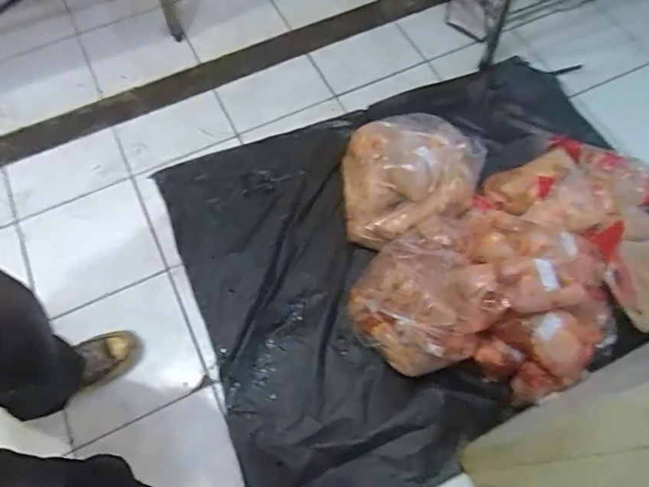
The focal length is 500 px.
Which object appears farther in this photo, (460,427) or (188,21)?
(188,21)

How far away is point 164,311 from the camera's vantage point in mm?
1120

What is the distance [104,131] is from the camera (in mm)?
1327

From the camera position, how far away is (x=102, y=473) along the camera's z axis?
0.81 meters

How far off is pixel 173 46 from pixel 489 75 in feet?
2.90

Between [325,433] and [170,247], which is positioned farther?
[170,247]

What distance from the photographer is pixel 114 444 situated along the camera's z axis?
3.256 feet

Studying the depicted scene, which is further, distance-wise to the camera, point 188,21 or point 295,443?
point 188,21

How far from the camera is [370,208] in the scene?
1.13 metres

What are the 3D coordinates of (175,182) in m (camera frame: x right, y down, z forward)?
(-0.377, -0.155, 1.267)

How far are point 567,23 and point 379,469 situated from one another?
4.079 feet

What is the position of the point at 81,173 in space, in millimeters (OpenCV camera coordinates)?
(-619, -177, 1273)

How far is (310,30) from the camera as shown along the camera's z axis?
144.8cm

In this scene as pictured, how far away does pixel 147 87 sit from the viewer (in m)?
1.38

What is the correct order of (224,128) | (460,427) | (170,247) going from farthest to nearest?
(224,128)
(170,247)
(460,427)

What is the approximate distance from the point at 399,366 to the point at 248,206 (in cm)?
52.6

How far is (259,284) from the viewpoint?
3.769 feet

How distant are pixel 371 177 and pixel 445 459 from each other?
602mm

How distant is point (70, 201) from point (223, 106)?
464 mm

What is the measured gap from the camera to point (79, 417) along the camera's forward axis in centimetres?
100.5

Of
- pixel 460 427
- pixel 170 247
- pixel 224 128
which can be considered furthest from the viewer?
pixel 224 128

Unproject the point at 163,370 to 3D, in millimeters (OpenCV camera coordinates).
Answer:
(-340, 270, 1060)

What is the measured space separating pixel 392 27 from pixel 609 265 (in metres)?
0.88
